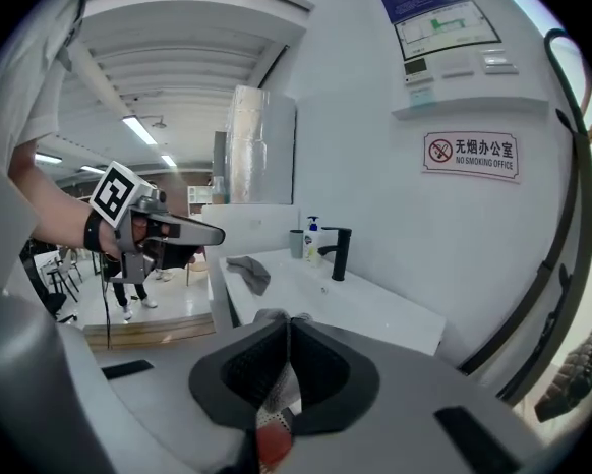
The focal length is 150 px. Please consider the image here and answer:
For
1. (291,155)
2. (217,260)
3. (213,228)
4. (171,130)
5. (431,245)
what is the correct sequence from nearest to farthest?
(213,228), (431,245), (217,260), (291,155), (171,130)

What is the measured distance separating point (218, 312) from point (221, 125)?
10.875 feet

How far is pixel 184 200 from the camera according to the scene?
3.56m

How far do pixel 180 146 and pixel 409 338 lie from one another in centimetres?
491.0

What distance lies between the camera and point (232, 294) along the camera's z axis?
1.284 ft

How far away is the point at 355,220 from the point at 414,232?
0.22 metres

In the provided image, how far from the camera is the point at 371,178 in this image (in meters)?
0.48

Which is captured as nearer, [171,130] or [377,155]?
[377,155]

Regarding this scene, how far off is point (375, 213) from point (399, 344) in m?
0.39

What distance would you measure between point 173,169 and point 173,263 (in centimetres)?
474.6

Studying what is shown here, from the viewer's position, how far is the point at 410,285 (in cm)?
38.4

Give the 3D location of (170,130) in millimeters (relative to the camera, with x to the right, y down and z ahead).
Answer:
(-2514, -2179, 2193)

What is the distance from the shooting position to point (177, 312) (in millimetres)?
1308

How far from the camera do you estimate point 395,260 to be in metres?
0.43

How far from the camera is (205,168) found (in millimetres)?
3702

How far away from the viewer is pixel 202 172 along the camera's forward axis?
368.1cm

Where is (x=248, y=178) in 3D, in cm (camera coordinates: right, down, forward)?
(-25.0, -31.2, 76.5)

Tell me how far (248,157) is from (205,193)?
3.62m

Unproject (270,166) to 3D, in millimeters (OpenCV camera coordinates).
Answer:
(-143, -397, 807)

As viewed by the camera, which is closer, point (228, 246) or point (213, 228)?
point (213, 228)

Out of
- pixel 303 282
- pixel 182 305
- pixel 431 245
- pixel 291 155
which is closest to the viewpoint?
pixel 431 245

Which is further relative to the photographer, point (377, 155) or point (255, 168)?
point (255, 168)

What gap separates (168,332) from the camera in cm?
101.4
